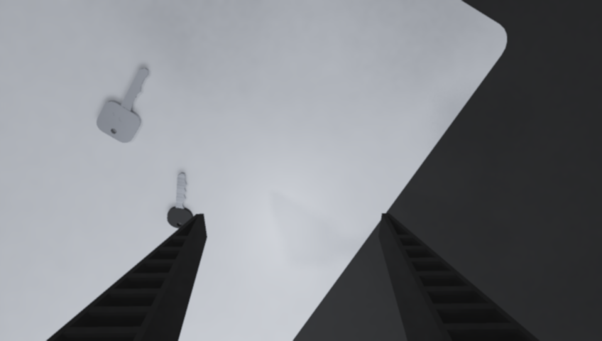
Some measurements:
**Question:** Which is the closer of the two, the spot at pixel (x=280, y=61) or the spot at pixel (x=29, y=321)?
**Answer:** the spot at pixel (x=280, y=61)

**Question:** Give me the range from the camera to the spot at pixel (x=201, y=87). No need to be exact.
**Answer:** roughly 233 millimeters

**Question:** camera-to-spot at pixel (x=206, y=318) minus camera-to-spot at pixel (x=570, y=50)? No need to be exact.
**Answer:** roughly 112 millimeters

**Question:** What distance is the key at (x=123, y=113) from the camera at? No need to be exact.
**Answer:** roughly 238 millimeters

